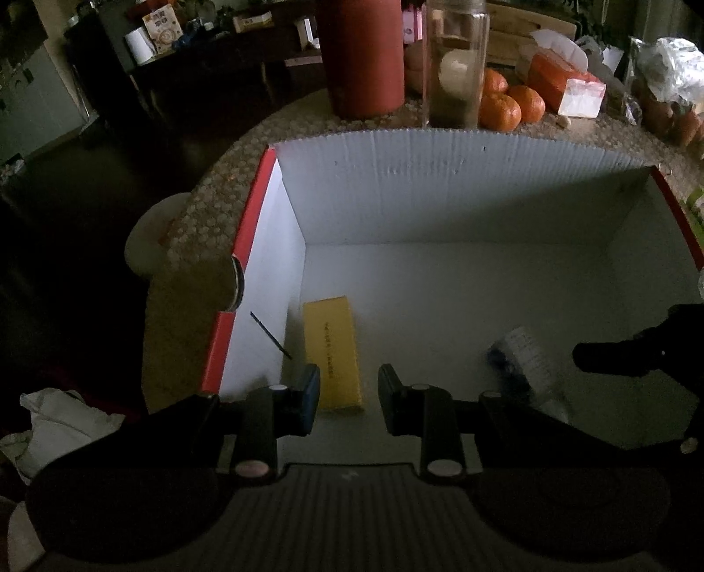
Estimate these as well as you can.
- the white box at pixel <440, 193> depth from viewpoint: 209mm
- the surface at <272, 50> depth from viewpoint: 1335mm
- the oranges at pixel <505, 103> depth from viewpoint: 306mm
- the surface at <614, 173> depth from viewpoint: 164mm
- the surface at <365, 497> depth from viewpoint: 51mm
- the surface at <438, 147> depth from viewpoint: 178mm
